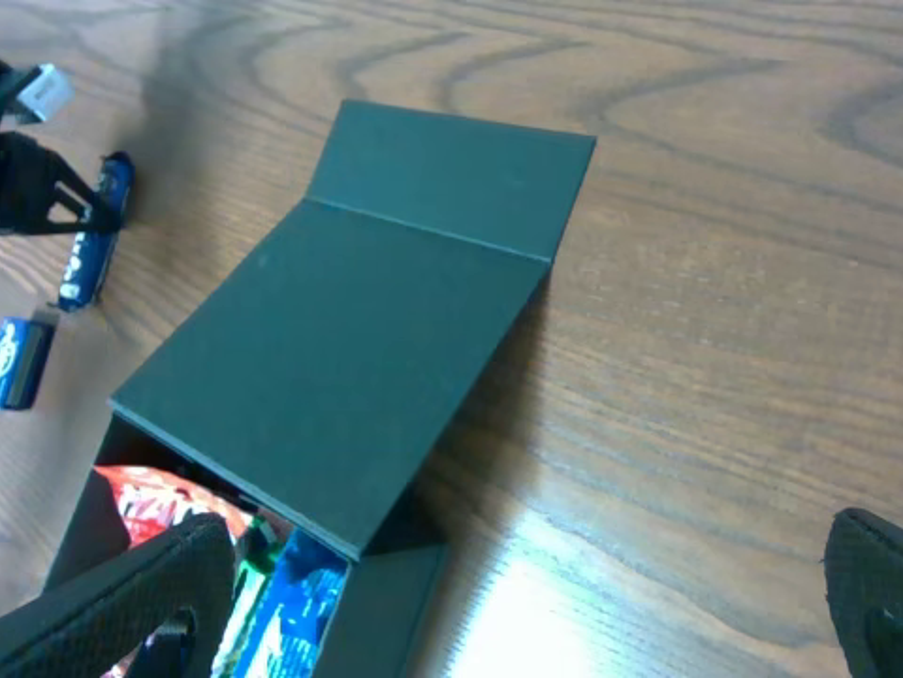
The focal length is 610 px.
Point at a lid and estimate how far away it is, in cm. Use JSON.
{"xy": [303, 387], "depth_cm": 33.0}
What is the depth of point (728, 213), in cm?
31.3
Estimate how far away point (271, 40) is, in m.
0.488
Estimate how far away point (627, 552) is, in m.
0.299
